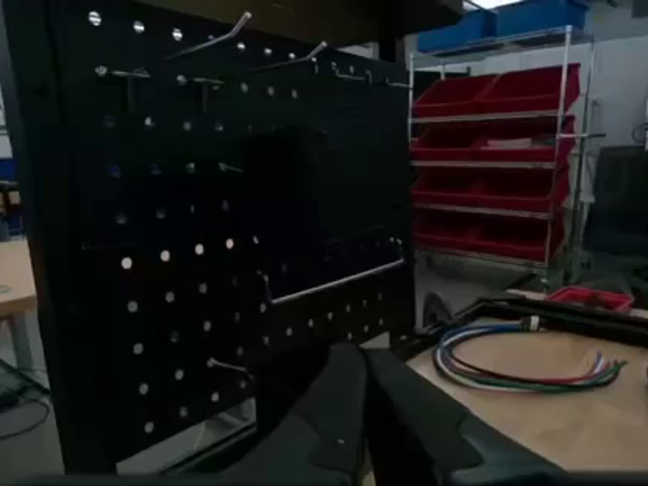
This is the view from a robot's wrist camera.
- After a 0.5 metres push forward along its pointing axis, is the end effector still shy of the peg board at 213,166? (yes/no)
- No.
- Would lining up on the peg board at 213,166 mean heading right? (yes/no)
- No.
